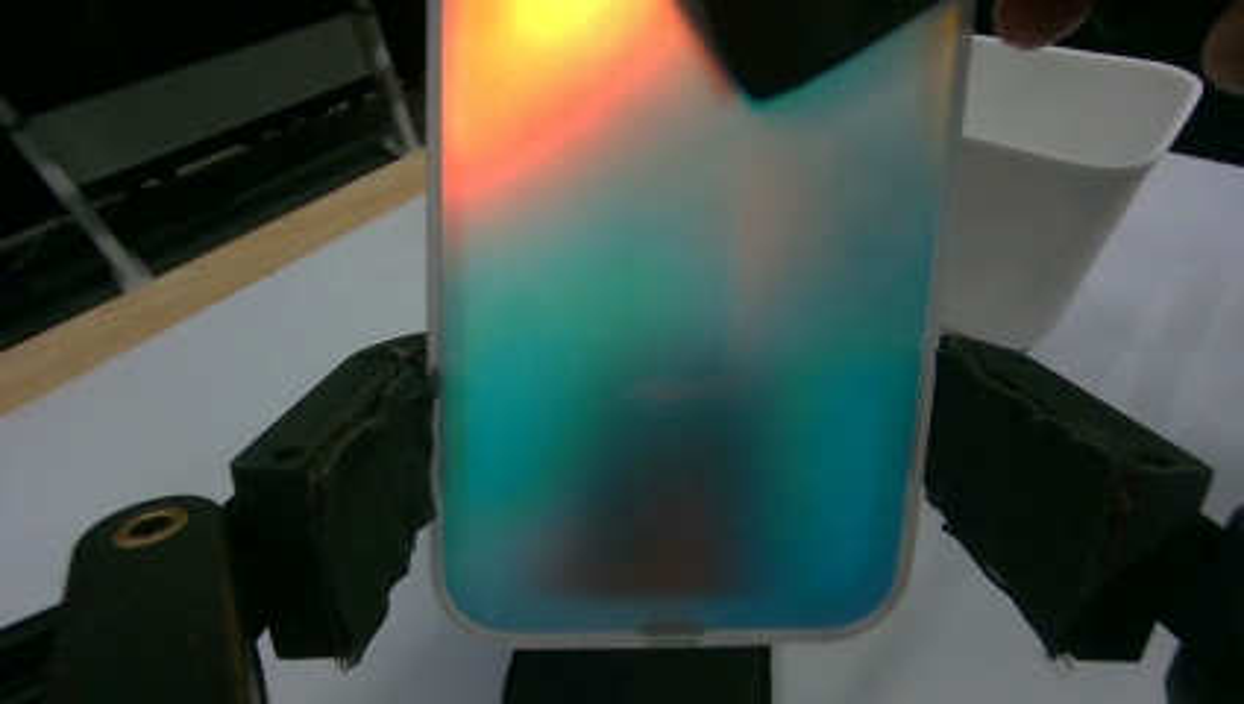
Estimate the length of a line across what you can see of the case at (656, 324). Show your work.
True span ≈ 7.2 cm
Edge pixels: (429, 324), (934, 324)
Span in the image = 934 - 429 = 505 px
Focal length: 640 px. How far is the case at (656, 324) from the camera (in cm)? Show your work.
Depth = focal length × true span / span in the image = 640 × 7.2 / 505 = 9.1 cm
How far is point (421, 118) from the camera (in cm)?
206.4
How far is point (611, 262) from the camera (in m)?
0.088
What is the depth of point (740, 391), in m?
0.092
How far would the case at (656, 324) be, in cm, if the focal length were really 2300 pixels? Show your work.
Depth = focal length × true span / span in the image = 2300 × 7.2 / 505 = 32.8 cm
